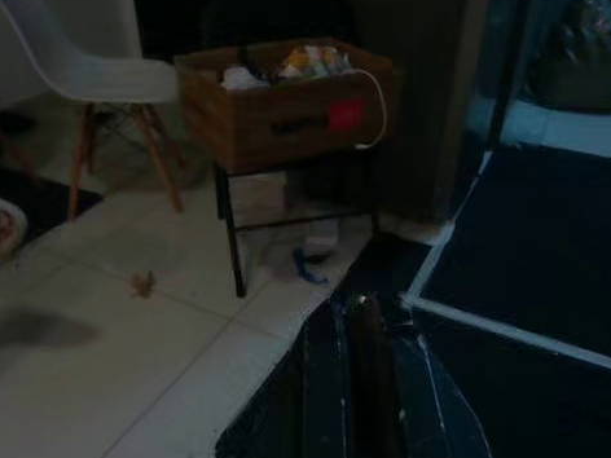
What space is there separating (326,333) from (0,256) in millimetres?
1062

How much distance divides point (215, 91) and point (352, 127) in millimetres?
301

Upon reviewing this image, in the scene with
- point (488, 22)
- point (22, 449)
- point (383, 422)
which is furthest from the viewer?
point (488, 22)

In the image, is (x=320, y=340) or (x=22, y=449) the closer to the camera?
(x=320, y=340)

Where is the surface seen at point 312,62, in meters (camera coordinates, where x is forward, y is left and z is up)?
(1.112, -0.016, 0.347)

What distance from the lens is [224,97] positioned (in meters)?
0.984

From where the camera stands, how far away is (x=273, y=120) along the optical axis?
40.85 inches

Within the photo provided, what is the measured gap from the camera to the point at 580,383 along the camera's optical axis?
3.440 ft

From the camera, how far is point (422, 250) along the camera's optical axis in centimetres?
145.2

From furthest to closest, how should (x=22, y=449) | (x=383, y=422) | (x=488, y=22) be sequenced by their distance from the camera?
1. (x=488, y=22)
2. (x=22, y=449)
3. (x=383, y=422)

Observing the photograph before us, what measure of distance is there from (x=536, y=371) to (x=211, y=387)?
672mm

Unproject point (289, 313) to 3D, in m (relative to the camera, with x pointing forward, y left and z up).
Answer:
(1.253, 0.037, -0.201)

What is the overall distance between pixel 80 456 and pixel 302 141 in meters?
0.727

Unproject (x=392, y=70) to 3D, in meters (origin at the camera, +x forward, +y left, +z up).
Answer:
(1.120, -0.185, 0.334)

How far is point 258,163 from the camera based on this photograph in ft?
3.518

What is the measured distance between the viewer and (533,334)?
1.172 meters

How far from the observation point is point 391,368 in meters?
0.076

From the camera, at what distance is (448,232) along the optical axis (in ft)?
5.006

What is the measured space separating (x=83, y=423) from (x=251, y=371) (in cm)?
33.4

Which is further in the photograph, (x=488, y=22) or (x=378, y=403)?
(x=488, y=22)

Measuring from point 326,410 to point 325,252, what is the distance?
139.0 centimetres

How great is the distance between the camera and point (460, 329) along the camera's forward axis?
3.898ft
